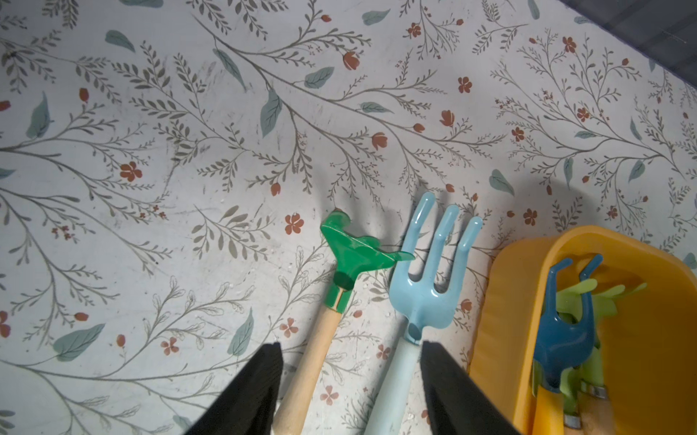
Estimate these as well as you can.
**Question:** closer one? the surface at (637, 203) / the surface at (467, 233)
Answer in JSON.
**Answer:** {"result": "surface at (467, 233)"}

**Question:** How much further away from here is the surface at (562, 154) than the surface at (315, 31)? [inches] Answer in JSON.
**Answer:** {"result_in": 1.6}

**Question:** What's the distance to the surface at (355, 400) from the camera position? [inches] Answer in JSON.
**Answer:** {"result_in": 8.1}

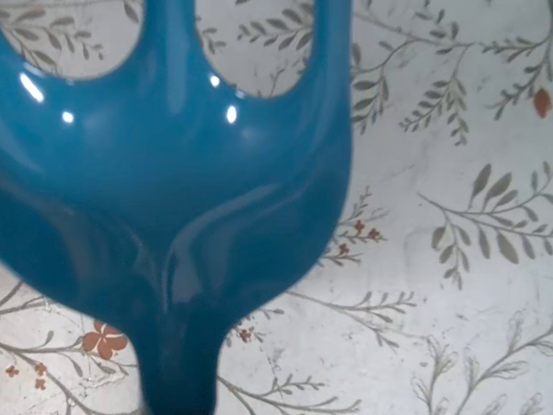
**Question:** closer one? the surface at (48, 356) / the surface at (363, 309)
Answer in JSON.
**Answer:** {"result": "surface at (48, 356)"}

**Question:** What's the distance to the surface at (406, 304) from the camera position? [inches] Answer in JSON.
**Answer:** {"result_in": 8.2}

